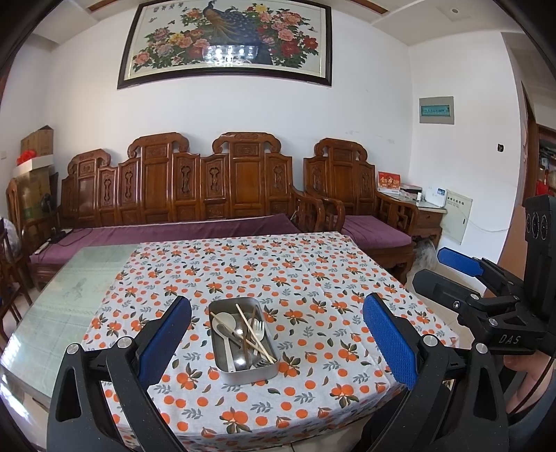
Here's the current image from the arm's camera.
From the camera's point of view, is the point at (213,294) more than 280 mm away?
yes
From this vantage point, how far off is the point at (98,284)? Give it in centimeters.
53.9 cm
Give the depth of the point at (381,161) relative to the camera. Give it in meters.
1.844 m
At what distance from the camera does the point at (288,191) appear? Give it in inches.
64.4 in
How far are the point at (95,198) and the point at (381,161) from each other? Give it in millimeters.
2629 mm
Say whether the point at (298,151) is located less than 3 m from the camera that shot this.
yes
